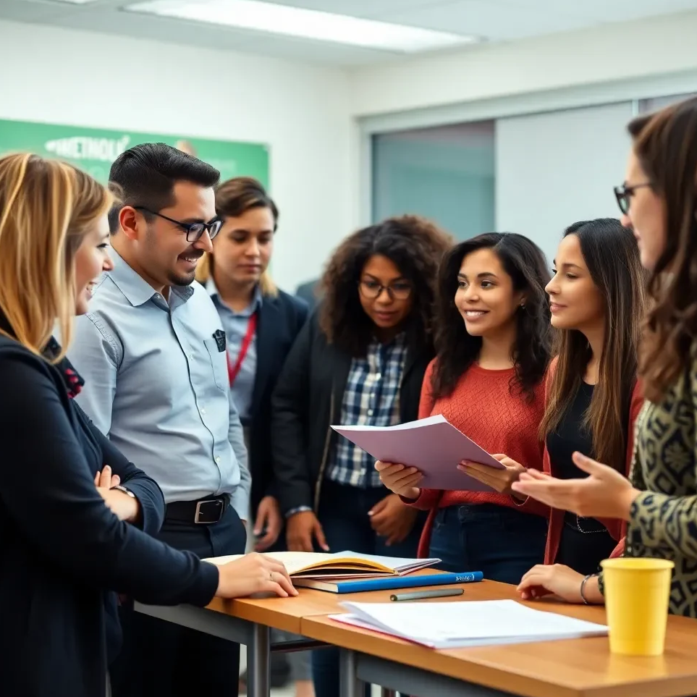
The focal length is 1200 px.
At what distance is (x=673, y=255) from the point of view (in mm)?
1787

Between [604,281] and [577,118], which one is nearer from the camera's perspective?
[604,281]

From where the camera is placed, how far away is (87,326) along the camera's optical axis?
8.71 ft

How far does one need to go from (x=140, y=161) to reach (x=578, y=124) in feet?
11.3

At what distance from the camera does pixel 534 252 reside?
10.4 ft

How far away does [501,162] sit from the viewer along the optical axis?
6.21 meters

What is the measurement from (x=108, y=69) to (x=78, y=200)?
13.8ft

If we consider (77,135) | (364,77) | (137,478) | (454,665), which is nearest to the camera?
(454,665)

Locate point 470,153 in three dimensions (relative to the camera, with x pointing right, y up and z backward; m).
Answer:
(0.65, 1.05, -6.45)

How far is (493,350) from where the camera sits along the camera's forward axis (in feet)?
10.3

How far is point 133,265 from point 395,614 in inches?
48.4

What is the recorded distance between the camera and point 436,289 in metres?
3.28

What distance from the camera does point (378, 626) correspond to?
1.90 m

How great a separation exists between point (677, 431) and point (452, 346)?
4.63ft

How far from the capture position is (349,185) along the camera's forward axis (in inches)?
272

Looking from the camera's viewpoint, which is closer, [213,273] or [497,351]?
[497,351]

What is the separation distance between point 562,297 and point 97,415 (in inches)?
41.2

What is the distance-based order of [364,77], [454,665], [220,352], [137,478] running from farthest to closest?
[364,77]
[220,352]
[137,478]
[454,665]

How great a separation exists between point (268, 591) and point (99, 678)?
40 cm

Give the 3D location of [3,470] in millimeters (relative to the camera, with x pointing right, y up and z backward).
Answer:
(-501, -178, -1744)

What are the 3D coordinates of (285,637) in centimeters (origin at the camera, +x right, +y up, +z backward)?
(-25, -113, -470)

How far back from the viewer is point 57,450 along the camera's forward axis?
176 cm

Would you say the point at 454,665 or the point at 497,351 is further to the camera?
the point at 497,351
